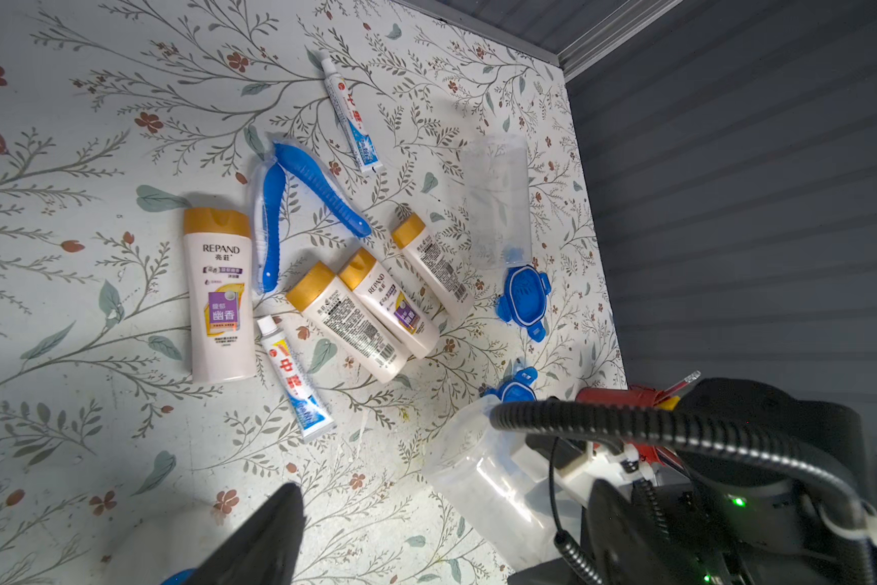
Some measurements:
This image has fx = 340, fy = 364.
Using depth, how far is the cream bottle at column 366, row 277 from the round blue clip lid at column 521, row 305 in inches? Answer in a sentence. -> From the cream bottle at column 366, row 277 to the round blue clip lid at column 521, row 305 it is 9.8in.
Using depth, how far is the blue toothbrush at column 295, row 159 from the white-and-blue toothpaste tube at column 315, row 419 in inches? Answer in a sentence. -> From the blue toothbrush at column 295, row 159 to the white-and-blue toothpaste tube at column 315, row 419 it is 8.2in.
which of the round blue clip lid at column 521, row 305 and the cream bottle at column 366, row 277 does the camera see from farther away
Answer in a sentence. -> Looking at the round blue clip lid at column 521, row 305 and the cream bottle at column 366, row 277, the one further back is the round blue clip lid.
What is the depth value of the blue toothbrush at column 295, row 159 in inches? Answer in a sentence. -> Relative to the camera, the blue toothbrush at column 295, row 159 sits at a depth of 11.6in.
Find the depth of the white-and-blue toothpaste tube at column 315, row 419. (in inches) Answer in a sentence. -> From the viewpoint of this photo, the white-and-blue toothpaste tube at column 315, row 419 is 11.1in away.
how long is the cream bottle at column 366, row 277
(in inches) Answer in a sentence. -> The actual length of the cream bottle at column 366, row 277 is close to 4.6in.
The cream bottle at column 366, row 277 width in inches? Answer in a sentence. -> In reality, the cream bottle at column 366, row 277 is 1.4in wide.
